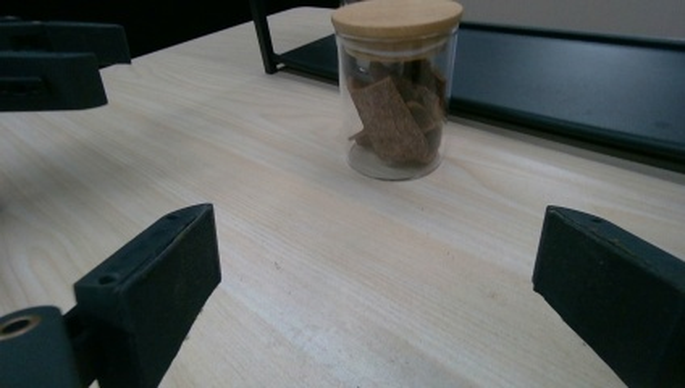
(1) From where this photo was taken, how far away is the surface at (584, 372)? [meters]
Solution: Around 0.121 m.
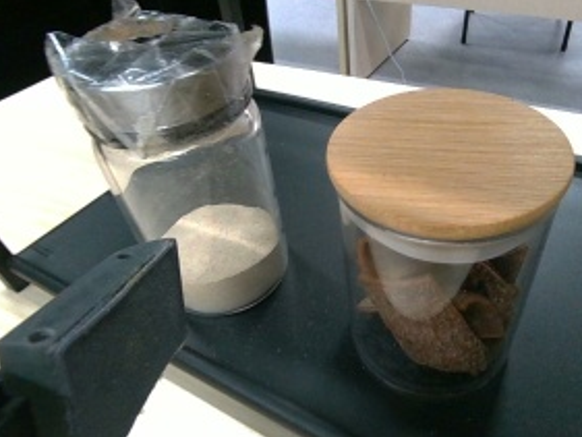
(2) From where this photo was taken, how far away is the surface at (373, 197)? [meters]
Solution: Around 0.112 m.
